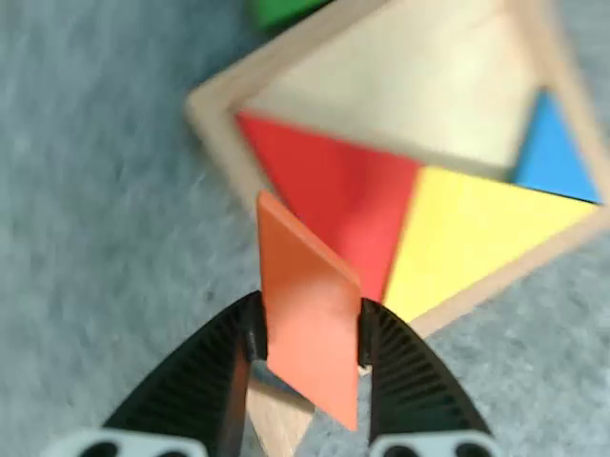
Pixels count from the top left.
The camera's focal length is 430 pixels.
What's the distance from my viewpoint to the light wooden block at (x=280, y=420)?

Along the camera's viewing axis, the light wooden block at (x=280, y=420) is 6.6 inches out.

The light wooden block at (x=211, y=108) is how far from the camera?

Measured from the camera, the light wooden block at (x=211, y=108) is 5.7 inches away.

